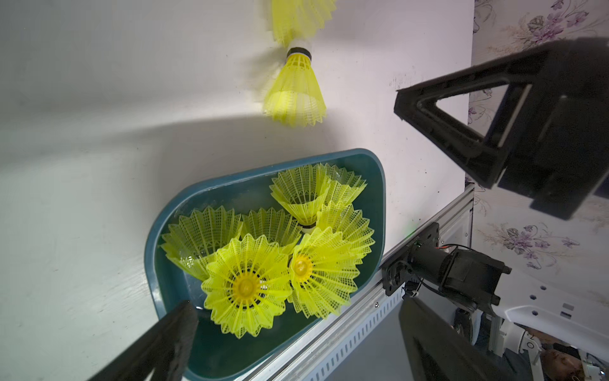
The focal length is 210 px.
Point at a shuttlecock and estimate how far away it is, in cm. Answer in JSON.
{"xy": [295, 105], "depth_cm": 20.8}
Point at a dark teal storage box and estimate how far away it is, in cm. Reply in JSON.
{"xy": [223, 356], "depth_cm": 19.2}
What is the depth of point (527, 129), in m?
0.102
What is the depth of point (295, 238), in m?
0.215
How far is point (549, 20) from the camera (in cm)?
42.0
